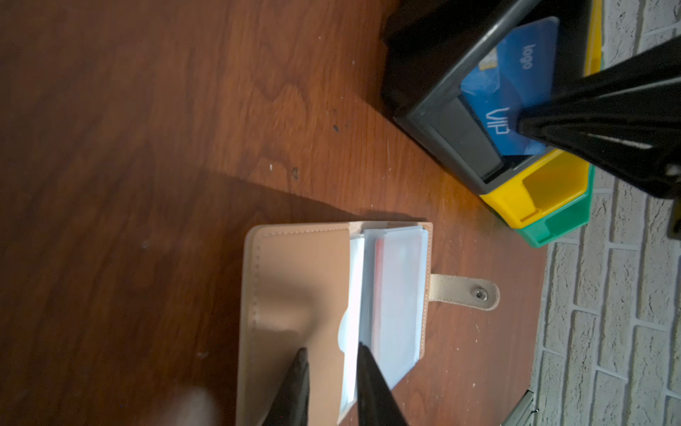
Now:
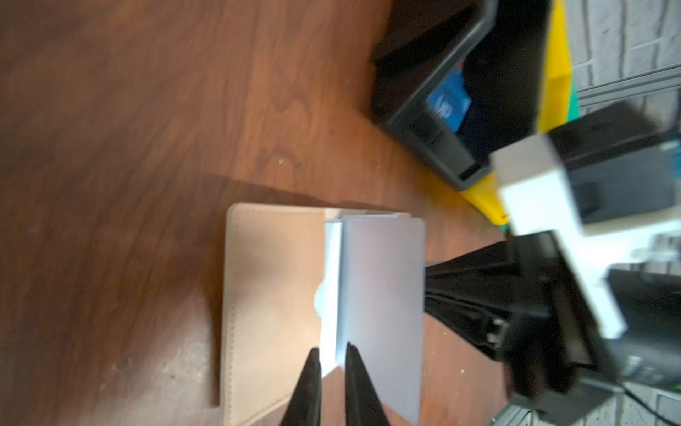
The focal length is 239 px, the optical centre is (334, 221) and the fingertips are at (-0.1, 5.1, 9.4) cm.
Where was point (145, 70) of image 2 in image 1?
[59, 38]
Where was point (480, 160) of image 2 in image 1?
[507, 161]
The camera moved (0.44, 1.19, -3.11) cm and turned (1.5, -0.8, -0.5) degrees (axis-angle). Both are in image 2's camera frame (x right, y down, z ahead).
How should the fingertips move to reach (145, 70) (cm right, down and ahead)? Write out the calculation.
Match in image 1: (59, 38)
Lens distortion: small
Without the rotation = (59, 38) rotated by (-1.5, 0.8, 0.5) degrees = (73, 48)
Parallax in x = 73 - 145 = -72 px
Pixels from centre = 73 - 334 = -261 px
Depth = (focal length * move right - pixels from centre * move ahead) / parallax = (239 * 0.44 - (-261) * (-3.11)) / (-72) = (105.16 - 811.71) / (-72) = -706.55 / (-72) = 9.8 cm
Right of the camera: about -7.8 cm
Down from the camera: about -5.8 cm
From the fingertips = (right, down, depth) - fingertips = (-7.8, -5.8, 9.8) - (-0.1, 5.1, 9.4) = (-7.7, -10.9, 0.4) cm
Between the fingers? no
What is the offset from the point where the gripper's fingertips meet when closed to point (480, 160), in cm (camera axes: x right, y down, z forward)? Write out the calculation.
Match in image 1: (507, 161)
Lens distortion: small
Without the rotation = (507, 161) rotated by (-1.5, 0.8, 0.5) degrees = (512, 169)
Parallax in x = 512 - 480 = 32 px
Pixels from centre = 512 - 334 = 178 px
Depth = (focal length * move right - pixels from centre * move ahead) / parallax = (239 * 0.44 - 178 * (-3.11)) / 32 = (105.16 - (-553.58)) / 32 = 658.74 / 32 = 20.6 cm
Right of the camera: about 12.7 cm
Down from the camera: about -4.9 cm
From the fingertips = (right, down, depth) - fingertips = (12.7, -4.9, 20.6) - (-0.1, 5.1, 9.4) = (12.8, -10.0, 11.2) cm
Between the fingers? no
